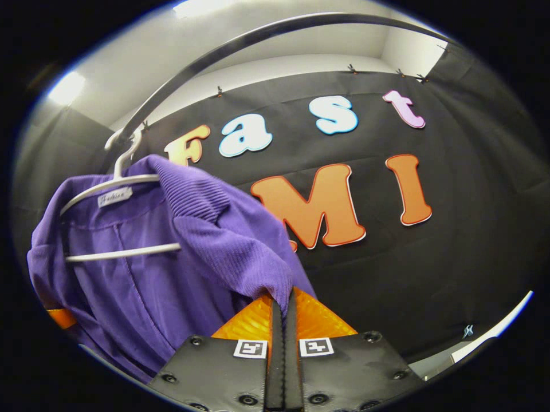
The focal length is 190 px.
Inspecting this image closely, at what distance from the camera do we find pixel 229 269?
13.1 centimetres

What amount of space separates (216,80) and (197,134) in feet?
2.29

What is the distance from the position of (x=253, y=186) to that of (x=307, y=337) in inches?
25.68

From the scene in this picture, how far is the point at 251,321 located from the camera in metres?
0.09

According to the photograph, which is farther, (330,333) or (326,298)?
(326,298)

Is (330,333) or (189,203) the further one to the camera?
(189,203)

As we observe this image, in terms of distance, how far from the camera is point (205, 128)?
2.583ft

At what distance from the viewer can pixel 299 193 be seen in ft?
2.19

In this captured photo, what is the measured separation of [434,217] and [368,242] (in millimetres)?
359

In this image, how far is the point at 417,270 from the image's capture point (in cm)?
55.0

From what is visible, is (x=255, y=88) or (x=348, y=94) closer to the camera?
(x=348, y=94)

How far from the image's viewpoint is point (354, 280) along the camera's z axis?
0.59 metres

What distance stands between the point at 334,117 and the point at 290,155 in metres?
0.31

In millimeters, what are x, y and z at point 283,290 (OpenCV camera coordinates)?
(5, 66, 113)

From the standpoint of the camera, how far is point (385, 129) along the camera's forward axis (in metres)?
0.66

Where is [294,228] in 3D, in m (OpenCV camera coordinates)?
(0.071, 0.092, 0.650)

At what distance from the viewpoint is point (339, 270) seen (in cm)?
60.9

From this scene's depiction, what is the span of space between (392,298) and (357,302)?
167 millimetres

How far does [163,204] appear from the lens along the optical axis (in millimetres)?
209

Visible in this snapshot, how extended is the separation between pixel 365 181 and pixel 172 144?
0.93 meters

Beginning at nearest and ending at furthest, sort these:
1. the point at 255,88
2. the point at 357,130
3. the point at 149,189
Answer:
the point at 149,189 → the point at 357,130 → the point at 255,88

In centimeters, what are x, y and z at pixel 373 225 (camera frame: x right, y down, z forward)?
(36.8, 8.2, 61.3)

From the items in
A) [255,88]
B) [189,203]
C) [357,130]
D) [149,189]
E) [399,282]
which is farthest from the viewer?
[255,88]
